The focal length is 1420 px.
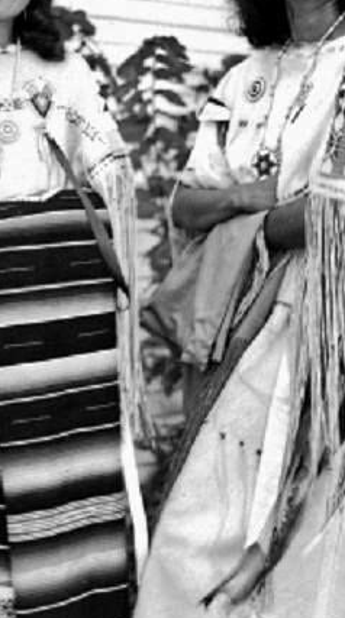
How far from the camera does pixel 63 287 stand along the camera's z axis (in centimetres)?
297

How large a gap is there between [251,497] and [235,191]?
25.4 inches

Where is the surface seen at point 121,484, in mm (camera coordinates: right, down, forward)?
(-112, 380, 3071)

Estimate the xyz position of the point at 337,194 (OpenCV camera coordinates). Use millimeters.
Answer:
(323, -225, 2810)

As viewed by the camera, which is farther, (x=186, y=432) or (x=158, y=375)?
(x=158, y=375)

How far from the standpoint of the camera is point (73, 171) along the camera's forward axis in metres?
3.04

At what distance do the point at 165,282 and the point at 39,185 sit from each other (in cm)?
36

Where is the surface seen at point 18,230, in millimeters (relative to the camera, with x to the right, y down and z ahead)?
(-313, -158, 2895)

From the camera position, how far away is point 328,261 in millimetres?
2839

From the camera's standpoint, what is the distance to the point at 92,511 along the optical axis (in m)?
3.04

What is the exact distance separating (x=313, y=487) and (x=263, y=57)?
95 cm

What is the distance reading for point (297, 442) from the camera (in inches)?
116

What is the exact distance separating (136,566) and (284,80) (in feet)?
3.61

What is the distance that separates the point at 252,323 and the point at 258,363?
0.09 meters

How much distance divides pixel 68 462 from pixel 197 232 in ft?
1.95

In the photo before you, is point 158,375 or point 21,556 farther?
point 158,375

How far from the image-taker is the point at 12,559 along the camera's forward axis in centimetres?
293

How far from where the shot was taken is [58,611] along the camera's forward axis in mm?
2974

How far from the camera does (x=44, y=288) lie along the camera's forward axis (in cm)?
295

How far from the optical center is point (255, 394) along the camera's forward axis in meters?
2.97

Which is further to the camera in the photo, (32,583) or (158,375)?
(158,375)
